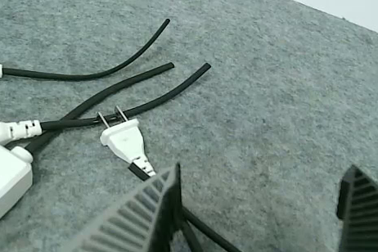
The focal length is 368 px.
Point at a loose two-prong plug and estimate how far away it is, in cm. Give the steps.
Location: (123, 138)
Edges: (110, 149), (142, 138)
Size in pixels = √((142 − 110)² + (149 − 138)²) = 34 px
Real size ≈ 1.7 cm
Depth = focal length × real size ÷ size in pixels = 368 × 1.7 ÷ 34 = 18.4 cm
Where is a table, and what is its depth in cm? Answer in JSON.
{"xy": [303, 102], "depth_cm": 26.5}
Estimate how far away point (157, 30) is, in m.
0.263
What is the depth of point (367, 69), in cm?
31.7
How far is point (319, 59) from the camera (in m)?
0.305
